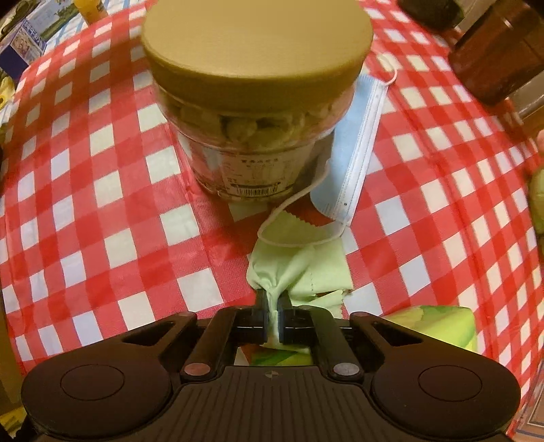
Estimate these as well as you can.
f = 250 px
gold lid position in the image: (254, 44)
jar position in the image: (251, 146)
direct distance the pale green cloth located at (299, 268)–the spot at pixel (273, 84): 130 millimeters
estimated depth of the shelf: no shelf in view
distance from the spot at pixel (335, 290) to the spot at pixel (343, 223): 51 millimeters
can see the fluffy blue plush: NO
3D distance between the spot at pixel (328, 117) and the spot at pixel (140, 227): 155 millimeters
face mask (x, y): (354, 146)
